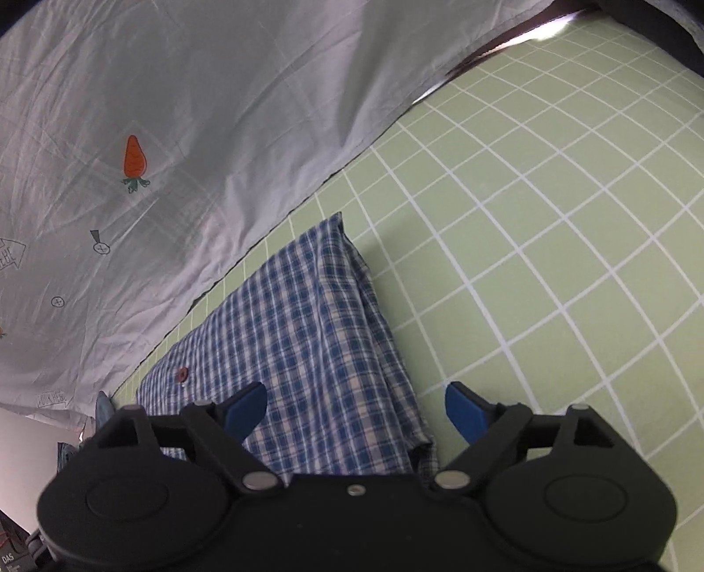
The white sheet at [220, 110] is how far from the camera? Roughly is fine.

20 centimetres, roughly.

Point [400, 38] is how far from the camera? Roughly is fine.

18 centimetres, roughly.

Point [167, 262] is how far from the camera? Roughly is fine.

31 centimetres, roughly.

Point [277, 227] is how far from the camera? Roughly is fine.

31 centimetres, roughly.

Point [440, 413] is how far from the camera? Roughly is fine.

17 centimetres, roughly.

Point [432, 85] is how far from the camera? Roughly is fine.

23 centimetres, roughly.

